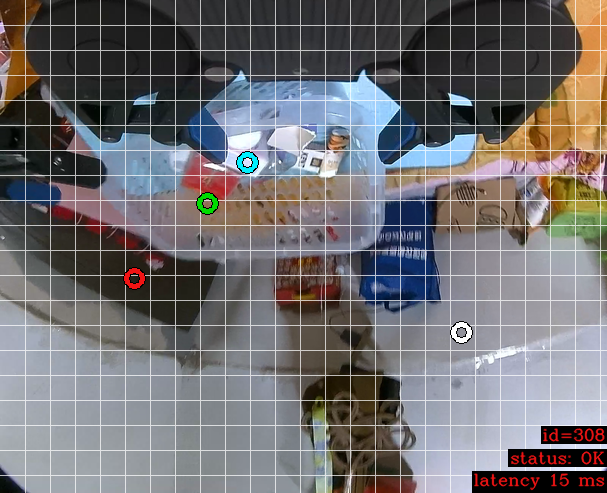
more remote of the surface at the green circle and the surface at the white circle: the surface at the white circle
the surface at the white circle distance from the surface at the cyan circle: 821 mm
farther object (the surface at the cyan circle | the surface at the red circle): the surface at the red circle
